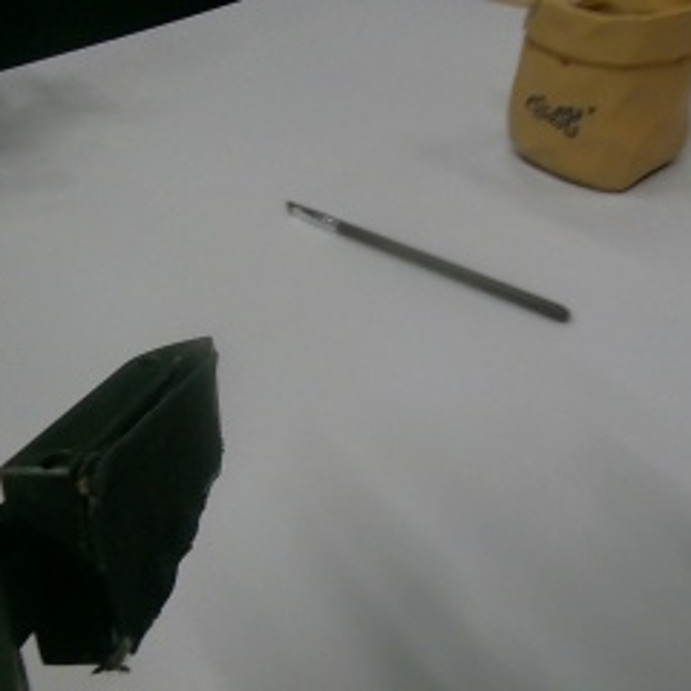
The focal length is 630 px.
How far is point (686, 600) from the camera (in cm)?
15.4
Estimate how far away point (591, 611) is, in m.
0.15
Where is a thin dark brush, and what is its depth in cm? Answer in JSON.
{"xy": [427, 260], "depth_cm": 26.3}
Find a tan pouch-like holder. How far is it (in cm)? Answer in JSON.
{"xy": [611, 87], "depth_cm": 25.7}
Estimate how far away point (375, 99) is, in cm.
39.6
